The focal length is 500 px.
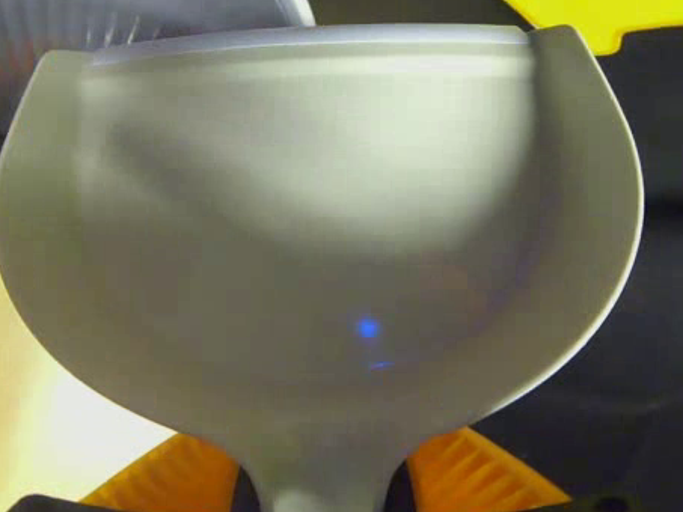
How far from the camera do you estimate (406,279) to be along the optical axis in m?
0.164

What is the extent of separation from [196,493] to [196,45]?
0.163 metres

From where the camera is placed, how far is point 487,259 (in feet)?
0.531

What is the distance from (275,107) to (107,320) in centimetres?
10.2

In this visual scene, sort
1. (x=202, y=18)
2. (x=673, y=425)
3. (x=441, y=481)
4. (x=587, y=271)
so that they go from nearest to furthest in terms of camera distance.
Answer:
(x=441, y=481)
(x=587, y=271)
(x=202, y=18)
(x=673, y=425)

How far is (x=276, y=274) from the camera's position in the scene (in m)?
0.165

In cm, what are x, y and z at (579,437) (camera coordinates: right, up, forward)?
(30.3, -27.5, 52.9)

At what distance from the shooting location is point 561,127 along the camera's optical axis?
159 mm

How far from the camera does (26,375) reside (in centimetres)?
37.0

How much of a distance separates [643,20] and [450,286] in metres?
0.235

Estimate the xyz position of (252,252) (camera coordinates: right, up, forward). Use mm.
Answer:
(-31, 1, 167)

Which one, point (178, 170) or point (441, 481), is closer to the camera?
point (441, 481)

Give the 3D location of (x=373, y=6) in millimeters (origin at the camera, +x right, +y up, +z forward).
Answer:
(27, 220, 330)

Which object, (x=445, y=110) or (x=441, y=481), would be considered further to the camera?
(x=445, y=110)

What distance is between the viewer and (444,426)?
11.6 cm

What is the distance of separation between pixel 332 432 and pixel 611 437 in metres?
0.551

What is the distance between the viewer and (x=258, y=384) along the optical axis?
14.6 centimetres

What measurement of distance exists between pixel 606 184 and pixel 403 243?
0.073m

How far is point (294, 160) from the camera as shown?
16.6cm

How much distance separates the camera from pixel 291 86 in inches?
6.39

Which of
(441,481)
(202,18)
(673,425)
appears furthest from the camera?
(673,425)

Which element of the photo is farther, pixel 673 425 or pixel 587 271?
pixel 673 425

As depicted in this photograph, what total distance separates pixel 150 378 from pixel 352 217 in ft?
0.297
